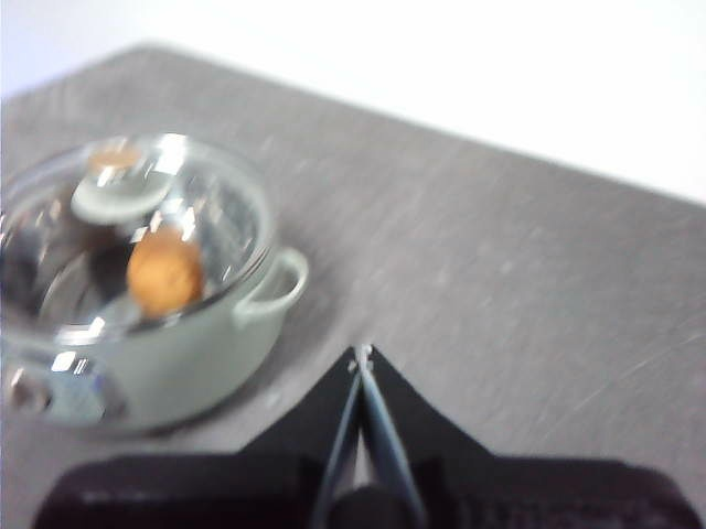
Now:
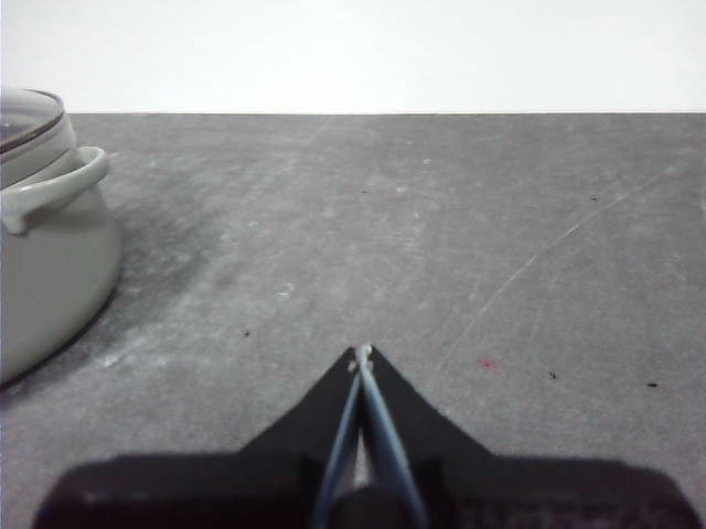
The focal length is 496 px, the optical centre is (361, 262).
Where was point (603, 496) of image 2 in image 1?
on the gripper
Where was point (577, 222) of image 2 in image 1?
[653, 353]
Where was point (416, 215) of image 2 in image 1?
[516, 302]
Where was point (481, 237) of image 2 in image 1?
[567, 347]
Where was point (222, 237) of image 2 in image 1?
[355, 283]
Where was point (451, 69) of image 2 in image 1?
[587, 127]
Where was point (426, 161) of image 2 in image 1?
[537, 231]
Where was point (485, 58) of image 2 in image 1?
[624, 127]
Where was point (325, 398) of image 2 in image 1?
on the gripper
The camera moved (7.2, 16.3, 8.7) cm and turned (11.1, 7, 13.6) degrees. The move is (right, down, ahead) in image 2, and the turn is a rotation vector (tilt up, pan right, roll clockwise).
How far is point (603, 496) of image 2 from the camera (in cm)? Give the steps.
Match in image 1: it moves with the camera, so can't triangulate
Depth ≈ 5.2 cm
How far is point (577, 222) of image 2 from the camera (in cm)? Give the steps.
Match in image 1: (653, 353)
Lens distortion: small
Without the rotation = (653, 353) rotated by (-11.1, -7, -13.6) degrees = (610, 383)
Shift in y = 383 - 222 = 161 px
Pixels from centre = 383 - 262 = 121 px
Depth = (focal length × move down - pixels from centre × move ahead) / shift = (496 × 16.3 - 121 × 8.7) / 161 = (8084.8 - 1052.7) / 161 = 7032.1 / 161 = 43.7 cm
